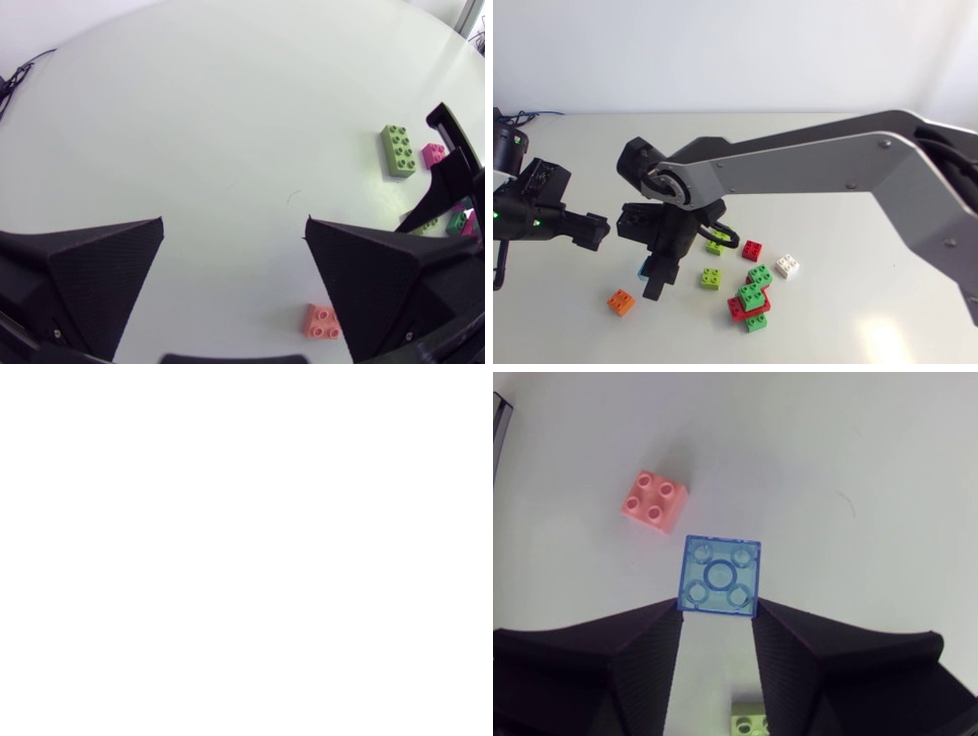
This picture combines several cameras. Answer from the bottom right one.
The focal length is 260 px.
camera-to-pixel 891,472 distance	17.4cm
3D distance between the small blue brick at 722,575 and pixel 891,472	16.3cm
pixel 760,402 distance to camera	18.0cm
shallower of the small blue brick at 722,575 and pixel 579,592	The small blue brick at 722,575
